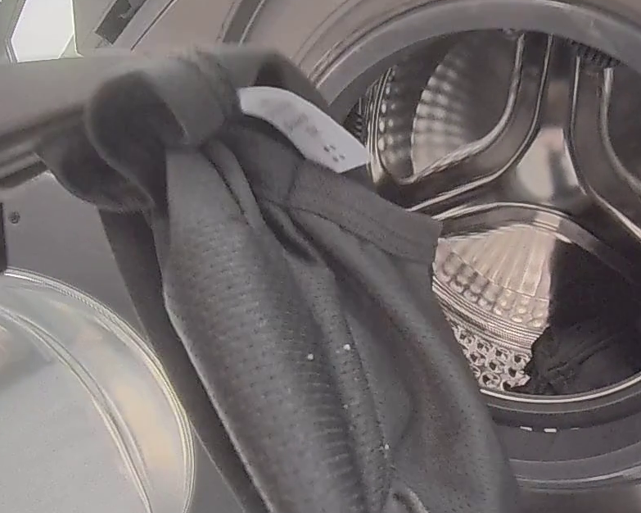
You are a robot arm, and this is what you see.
[request] Relative to the surface at 546,161, how far back does the surface at 415,120 sit?
[reply] About 0.097 metres
[request] How distant is the surface at 133,435 from the surface at 15,11?
[reply] About 2.670 metres
[request] Would the surface at 15,11 be more than 3 metres from the camera in this shot? (Y/N)
[reply] N
